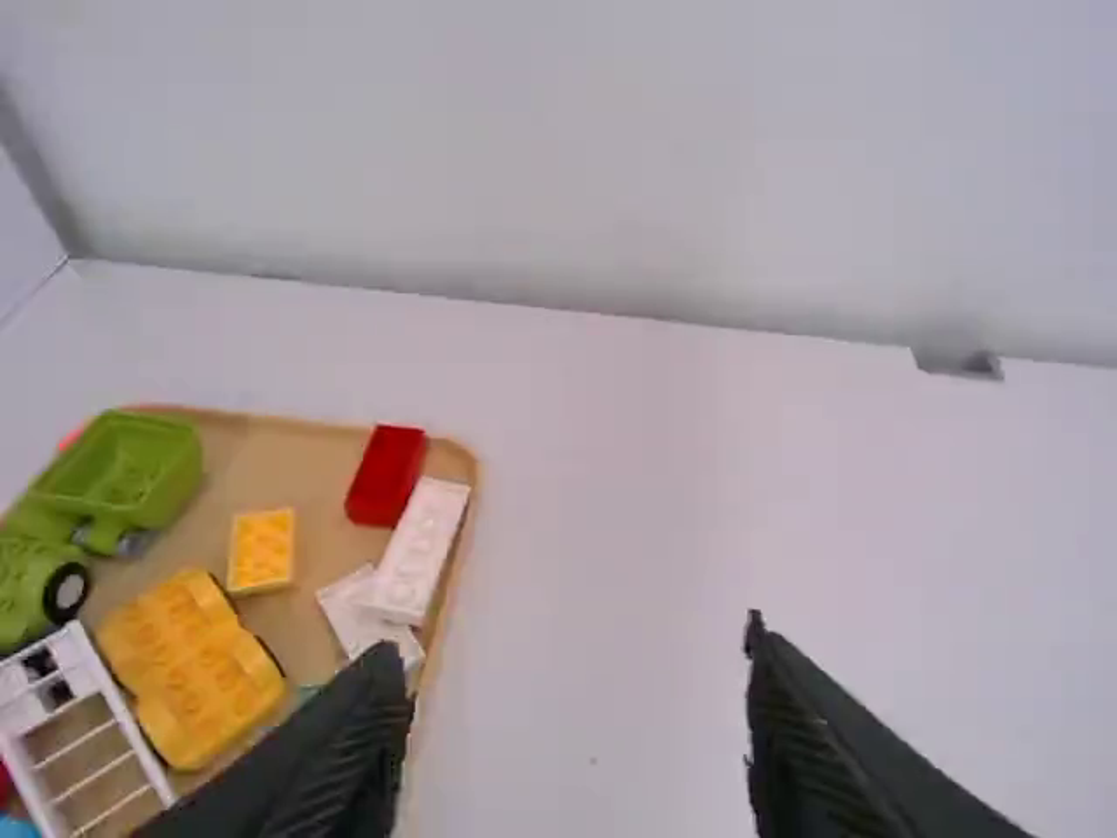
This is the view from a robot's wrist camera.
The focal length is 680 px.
nearer item, the small yellow block located at 262,545 vs the yellow car	the yellow car
width across the small yellow block located at 262,545	3 cm
